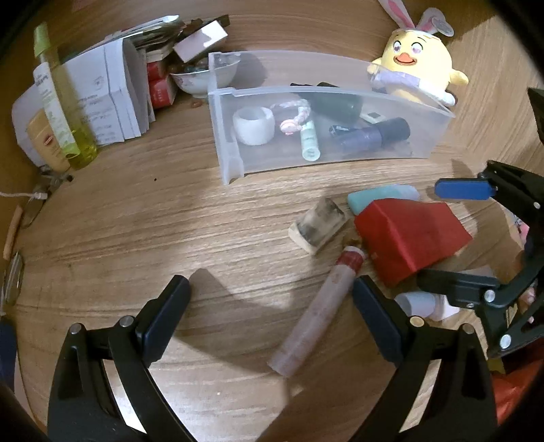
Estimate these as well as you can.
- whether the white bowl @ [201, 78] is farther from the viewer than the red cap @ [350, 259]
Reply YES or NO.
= YES
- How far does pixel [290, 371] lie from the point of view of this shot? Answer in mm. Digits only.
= 84
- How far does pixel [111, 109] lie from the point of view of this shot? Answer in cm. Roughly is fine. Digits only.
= 16
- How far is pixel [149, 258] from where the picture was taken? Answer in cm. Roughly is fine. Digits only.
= 12
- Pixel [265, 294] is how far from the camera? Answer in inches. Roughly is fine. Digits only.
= 5
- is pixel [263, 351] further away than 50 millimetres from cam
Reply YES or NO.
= YES
